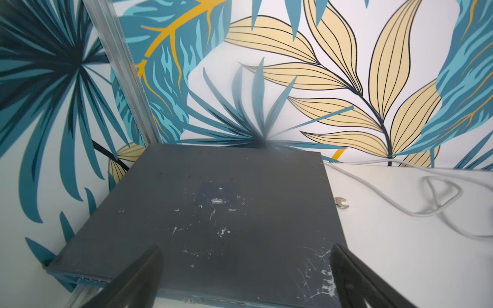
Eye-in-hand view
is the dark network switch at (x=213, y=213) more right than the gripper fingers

No

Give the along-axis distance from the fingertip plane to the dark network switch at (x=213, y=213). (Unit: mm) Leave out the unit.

164

